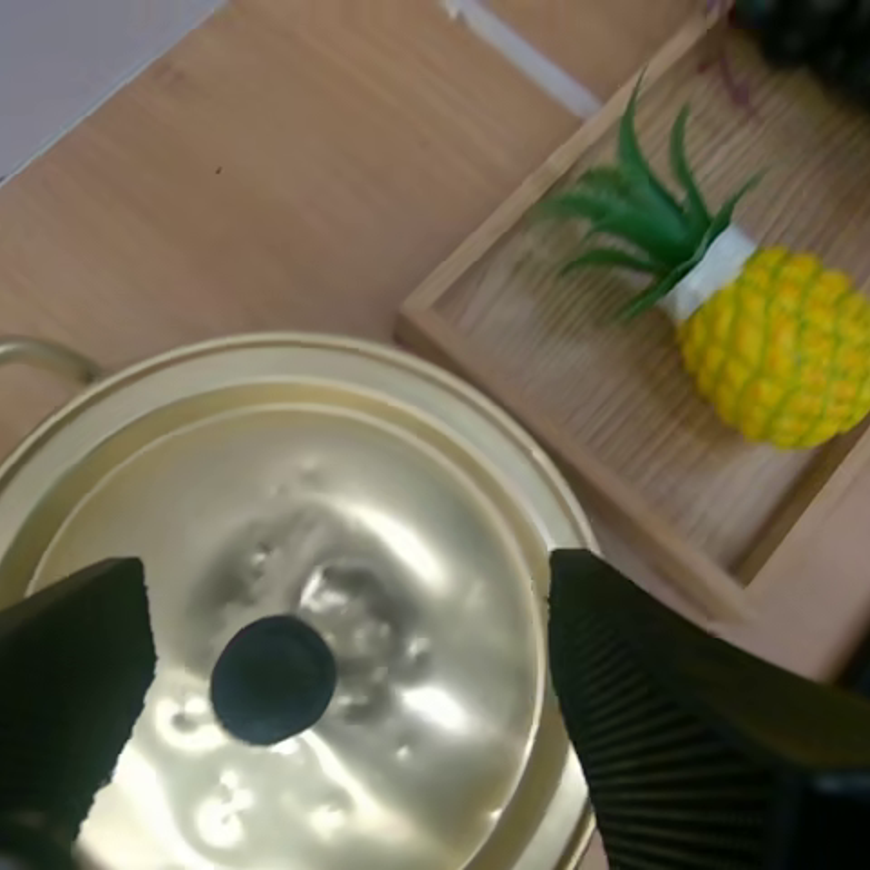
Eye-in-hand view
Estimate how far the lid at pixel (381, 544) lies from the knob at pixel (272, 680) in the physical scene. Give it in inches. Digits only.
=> 1.8
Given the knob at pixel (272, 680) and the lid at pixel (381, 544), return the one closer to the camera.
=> knob
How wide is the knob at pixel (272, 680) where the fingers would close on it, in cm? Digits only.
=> 2.8
